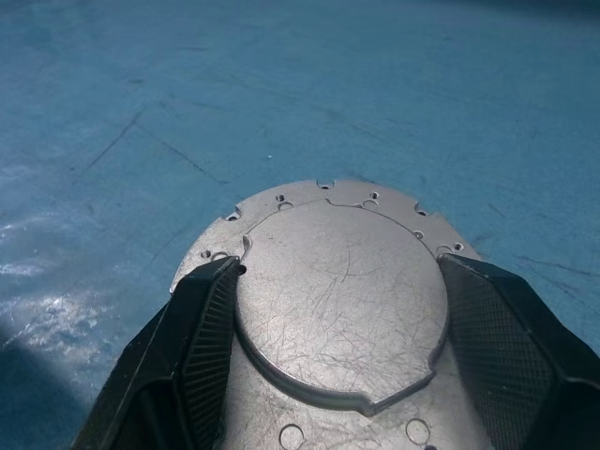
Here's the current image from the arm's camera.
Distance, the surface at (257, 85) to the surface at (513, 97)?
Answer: 6.5 in
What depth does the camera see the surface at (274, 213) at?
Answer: 4.8 in
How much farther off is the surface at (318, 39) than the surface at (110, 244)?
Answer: 5.2 in
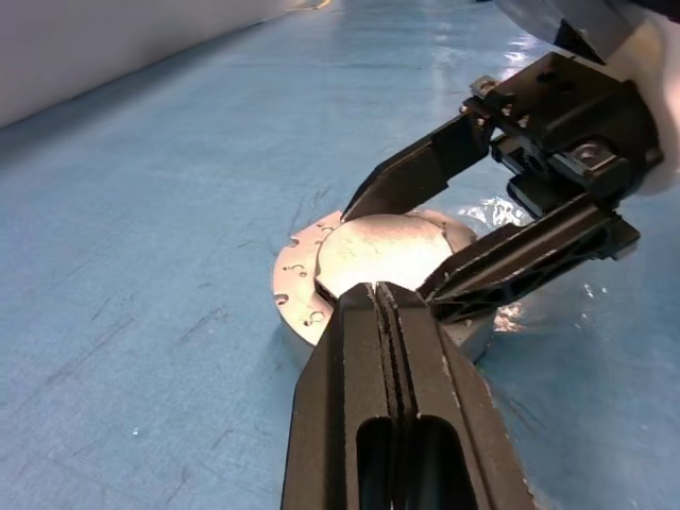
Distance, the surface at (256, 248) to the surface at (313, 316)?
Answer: 4.1 in
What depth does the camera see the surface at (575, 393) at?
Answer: 6.3 in
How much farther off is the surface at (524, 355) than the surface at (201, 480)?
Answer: 1.0 in
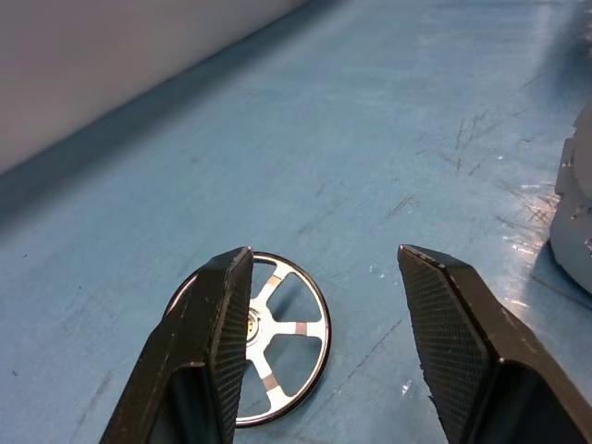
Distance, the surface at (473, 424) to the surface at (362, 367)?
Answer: 4.4 in
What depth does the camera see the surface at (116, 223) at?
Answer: 11.7 in
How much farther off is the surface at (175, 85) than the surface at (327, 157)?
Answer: 7.4 in
